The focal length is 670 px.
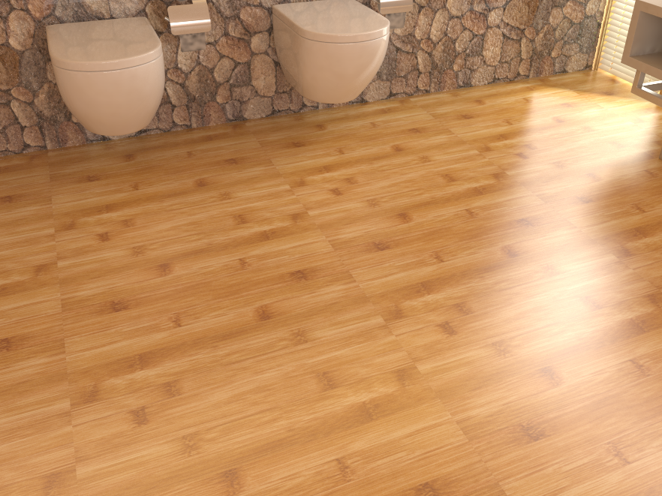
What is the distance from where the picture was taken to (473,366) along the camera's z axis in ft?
5.66

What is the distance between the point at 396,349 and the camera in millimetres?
1782

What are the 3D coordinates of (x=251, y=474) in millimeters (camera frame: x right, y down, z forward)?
(-173, 491, 1459)

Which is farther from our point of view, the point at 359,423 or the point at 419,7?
the point at 419,7

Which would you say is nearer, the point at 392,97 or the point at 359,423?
the point at 359,423

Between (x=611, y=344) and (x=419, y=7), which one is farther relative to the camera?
(x=419, y=7)

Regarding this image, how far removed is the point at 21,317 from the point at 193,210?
0.70 m

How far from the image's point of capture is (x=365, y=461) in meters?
1.48

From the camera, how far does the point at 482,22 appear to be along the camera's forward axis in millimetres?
3188

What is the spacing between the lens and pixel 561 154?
9.03 feet

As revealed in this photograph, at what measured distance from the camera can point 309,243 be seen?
220cm

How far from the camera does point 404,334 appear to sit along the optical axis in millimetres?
1830

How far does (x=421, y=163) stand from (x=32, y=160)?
1568mm

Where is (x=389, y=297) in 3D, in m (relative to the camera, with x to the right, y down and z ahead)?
(0.17, 0.15, 1.96)

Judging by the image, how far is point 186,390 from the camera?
1.66 meters

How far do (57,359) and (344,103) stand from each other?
1.87m

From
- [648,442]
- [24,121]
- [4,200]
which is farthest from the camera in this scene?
[24,121]

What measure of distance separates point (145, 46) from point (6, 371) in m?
1.18

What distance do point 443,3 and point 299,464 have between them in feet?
7.68

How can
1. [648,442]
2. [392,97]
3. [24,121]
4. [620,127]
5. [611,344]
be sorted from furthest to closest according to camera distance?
1. [392,97]
2. [620,127]
3. [24,121]
4. [611,344]
5. [648,442]

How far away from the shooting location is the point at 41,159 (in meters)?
2.72

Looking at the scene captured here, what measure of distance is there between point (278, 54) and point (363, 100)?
1.68ft

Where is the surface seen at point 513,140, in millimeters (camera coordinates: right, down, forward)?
(792, -467, 2864)
